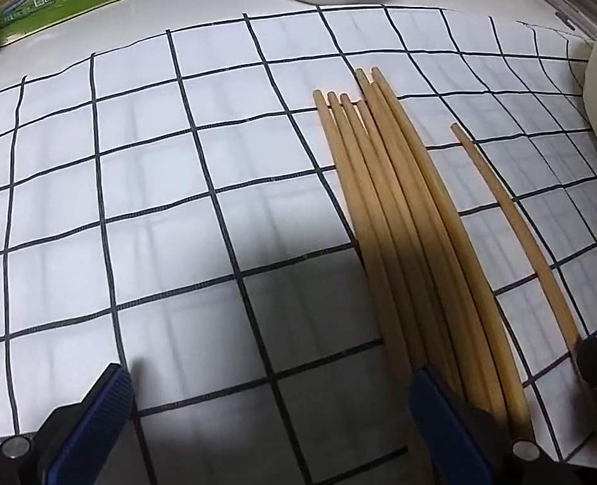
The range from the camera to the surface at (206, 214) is 15 centimetres.
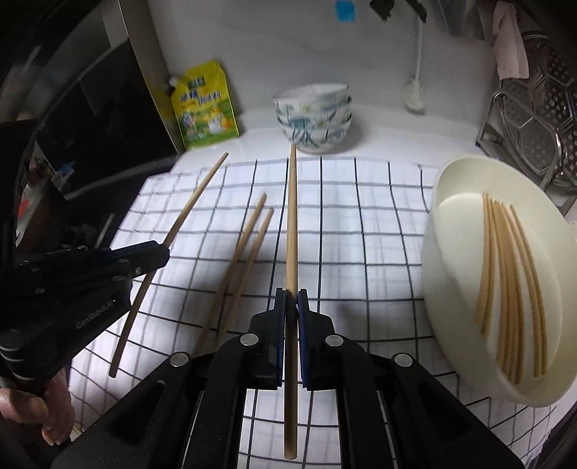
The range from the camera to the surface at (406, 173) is 26 centimetres.
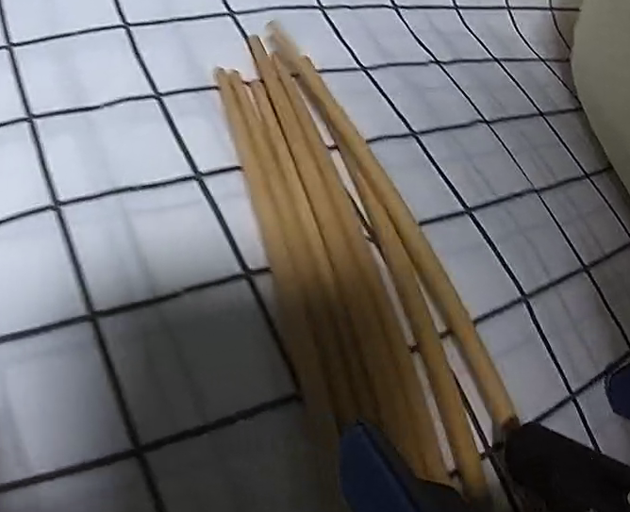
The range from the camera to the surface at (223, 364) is 15 centimetres.
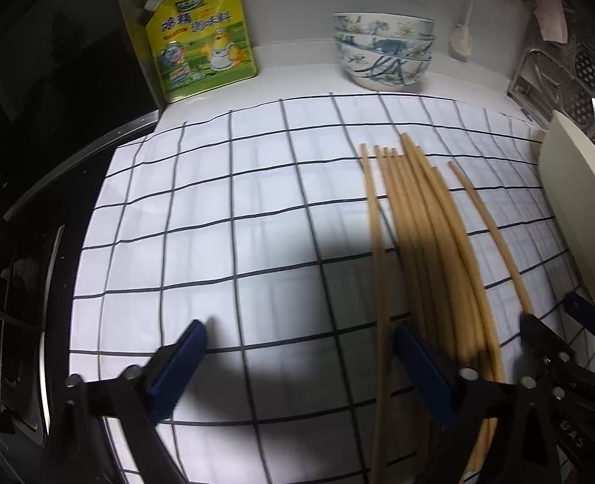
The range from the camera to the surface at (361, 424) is 9 centimetres.
